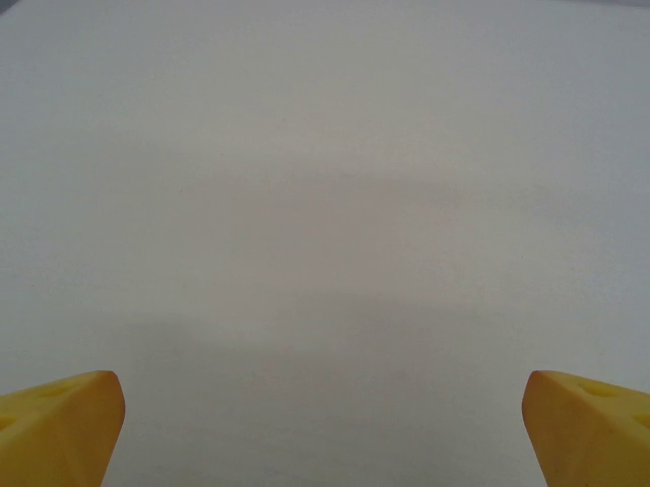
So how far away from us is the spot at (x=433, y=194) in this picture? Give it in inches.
~7.5 in.
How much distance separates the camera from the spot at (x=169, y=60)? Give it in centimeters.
~24.9 cm.
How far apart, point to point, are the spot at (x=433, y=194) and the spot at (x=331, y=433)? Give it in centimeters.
~11.7 cm.
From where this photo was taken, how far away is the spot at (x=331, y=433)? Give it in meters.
~0.128 m.
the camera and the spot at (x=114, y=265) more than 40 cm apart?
No.
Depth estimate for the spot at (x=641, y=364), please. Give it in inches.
~5.7 in.
